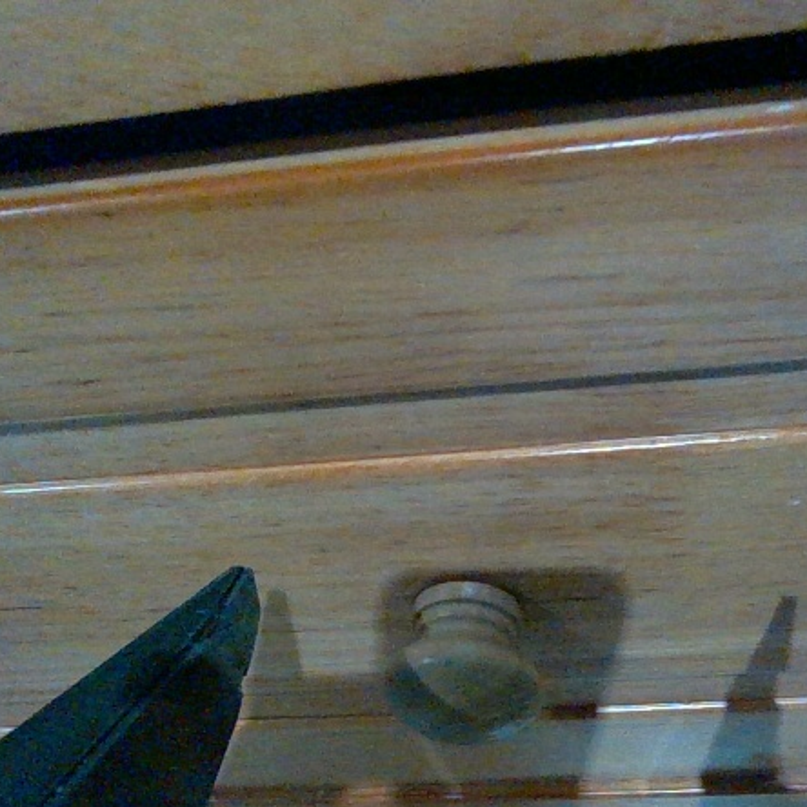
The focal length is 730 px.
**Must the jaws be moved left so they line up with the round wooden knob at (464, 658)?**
Yes.

